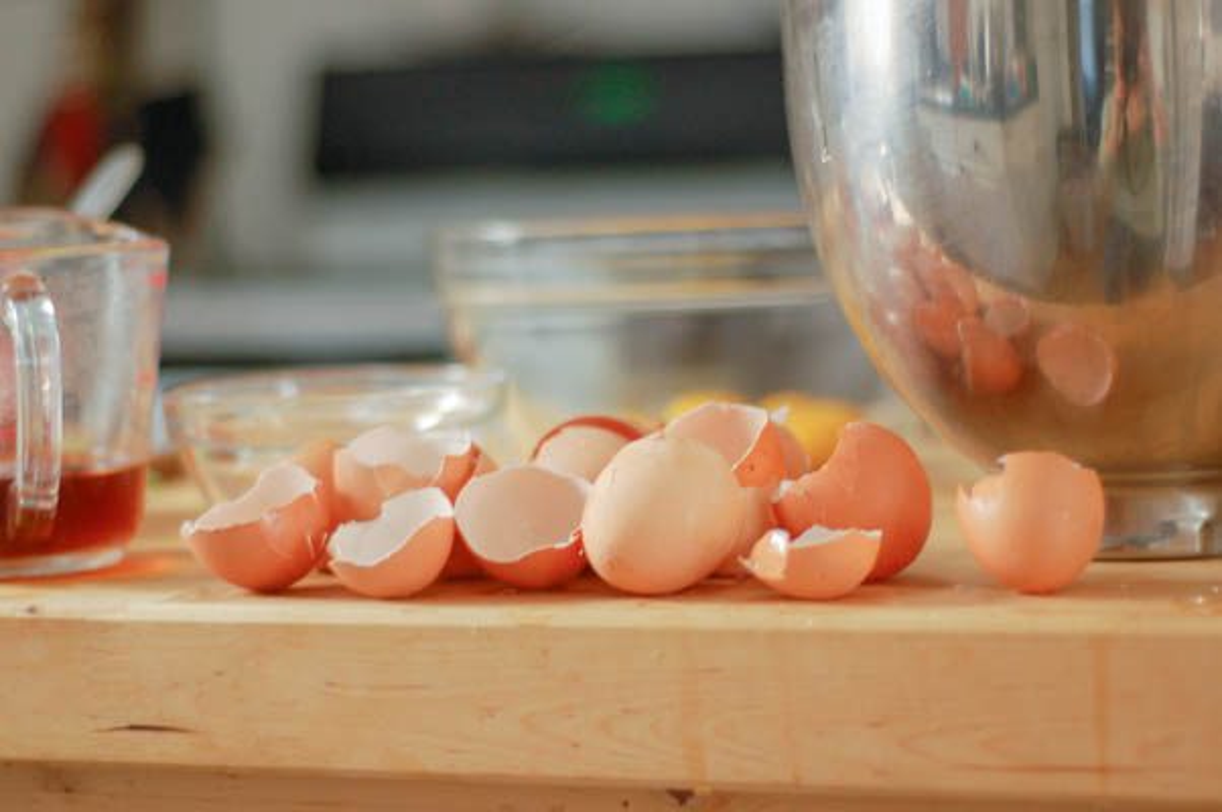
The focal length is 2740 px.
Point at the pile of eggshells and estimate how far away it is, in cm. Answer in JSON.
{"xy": [638, 508], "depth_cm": 77.7}
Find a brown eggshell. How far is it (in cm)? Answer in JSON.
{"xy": [662, 516], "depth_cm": 77.6}
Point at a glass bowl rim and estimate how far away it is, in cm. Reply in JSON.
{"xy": [329, 376], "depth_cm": 111.6}
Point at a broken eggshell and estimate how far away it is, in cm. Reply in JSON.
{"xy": [865, 496], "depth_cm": 79.6}
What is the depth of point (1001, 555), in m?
0.778
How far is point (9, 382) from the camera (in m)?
0.855
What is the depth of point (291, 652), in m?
0.773
